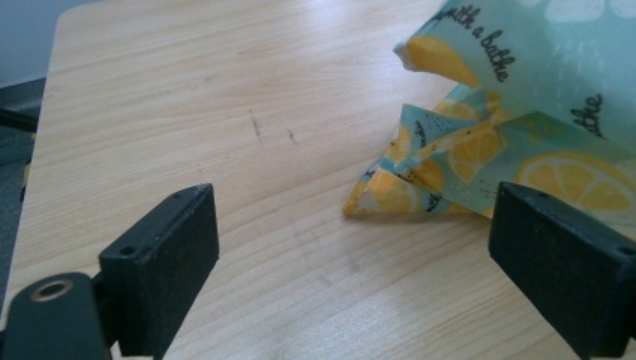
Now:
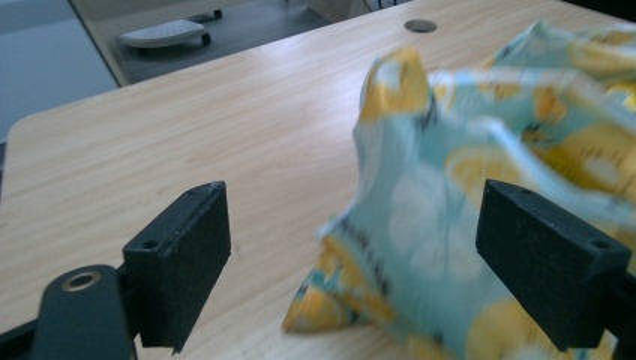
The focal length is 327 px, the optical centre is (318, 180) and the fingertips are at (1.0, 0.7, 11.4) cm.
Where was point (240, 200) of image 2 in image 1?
[295, 92]
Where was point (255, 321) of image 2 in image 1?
[310, 206]
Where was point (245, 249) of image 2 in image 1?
[300, 137]
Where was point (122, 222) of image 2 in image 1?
[167, 103]
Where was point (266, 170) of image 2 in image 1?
[325, 66]
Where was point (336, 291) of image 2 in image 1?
[410, 176]
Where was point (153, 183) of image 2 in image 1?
[202, 71]
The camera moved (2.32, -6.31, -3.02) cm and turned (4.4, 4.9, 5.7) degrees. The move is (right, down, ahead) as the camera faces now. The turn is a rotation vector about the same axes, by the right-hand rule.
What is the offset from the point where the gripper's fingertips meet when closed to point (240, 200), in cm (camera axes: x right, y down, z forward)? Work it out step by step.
Match in image 1: (295, 92)
Lens distortion: small
With the camera's turn undone = (295, 92) rotated by (-4.4, -4.9, -5.7) degrees = (260, 122)
Parallax in y = 122 - 200 = -78 px
Pixels from centre = 122 - 180 = -58 px
Depth = (focal length * move down - pixels from centre * move ahead) / parallax = (327 * (-6.31) - (-58) * (-3.02)) / (-78) = (-2063.37 - 175.16) / (-78) = -2238.53 / (-78) = 28.7 cm
Right of the camera = (x - centre x) * depth / focal length = (240 - 318) * 28.7 / 327 = -6.8 cm
Down from the camera = (y - centre y) * depth / focal length = (200 - 180) * 28.7 / 327 = 1.8 cm
From the fingertips = (right, down, depth) - fingertips = (-6.8, 1.8, 28.7) - (1.0, 0.7, 11.4) = (-7.8, 1.1, 17.3) cm
If I closed now, would that point be between the fingertips? no
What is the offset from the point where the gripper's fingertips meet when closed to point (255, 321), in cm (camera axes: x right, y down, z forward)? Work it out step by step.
Match in image 1: (310, 206)
Lens distortion: small
With the camera's turn undone = (310, 206) rotated by (-4.4, -4.9, -5.7) degrees = (286, 234)
Parallax in y = 234 - 321 = -87 px
Pixels from centre = 234 - 180 = 54 px
Depth = (focal length * move down - pixels from centre * move ahead) / parallax = (327 * (-6.31) - 54 * (-3.02)) / (-87) = (-2063.37 - (-163.08)) / (-87) = -1900.29 / (-87) = 21.8 cm
Right of the camera = (x - centre x) * depth / focal length = (255 - 318) * 21.8 / 327 = -4.2 cm
Down from the camera = (y - centre y) * depth / focal length = (321 - 180) * 21.8 / 327 = 9.4 cm
From the fingertips = (right, down, depth) - fingertips = (-4.2, 9.4, 21.8) - (1.0, 0.7, 11.4) = (-5.2, 8.7, 10.4) cm
If I closed now, would that point be between the fingertips? no
